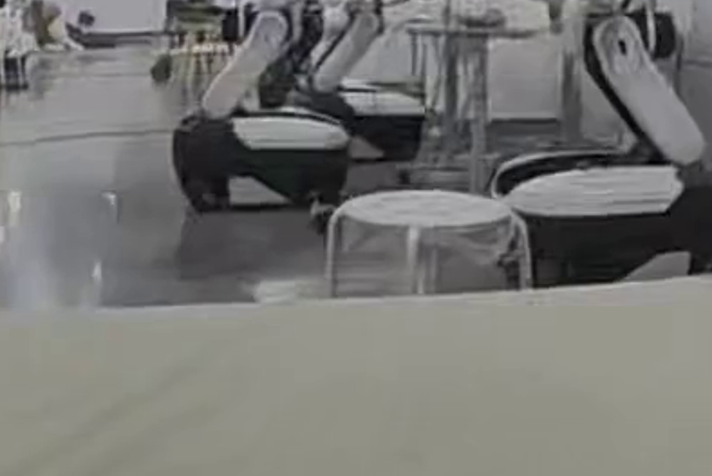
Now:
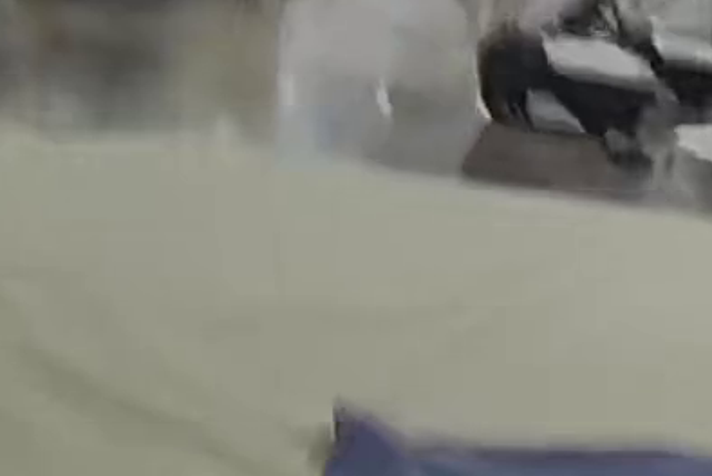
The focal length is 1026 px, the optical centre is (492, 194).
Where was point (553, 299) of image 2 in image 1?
[182, 421]
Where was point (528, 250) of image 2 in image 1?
[167, 370]
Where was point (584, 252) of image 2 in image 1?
[224, 361]
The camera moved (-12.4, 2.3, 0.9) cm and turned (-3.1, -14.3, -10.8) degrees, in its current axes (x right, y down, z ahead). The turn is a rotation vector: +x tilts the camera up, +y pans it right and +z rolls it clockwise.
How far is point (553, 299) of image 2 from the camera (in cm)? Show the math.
Match in image 1: (182, 421)
Lens distortion: too large to triangulate
Depth by eye: about 84.5 cm
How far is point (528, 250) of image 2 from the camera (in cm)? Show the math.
Match in image 1: (167, 370)
Lens distortion: too large to triangulate
Depth by eye: about 98.5 cm
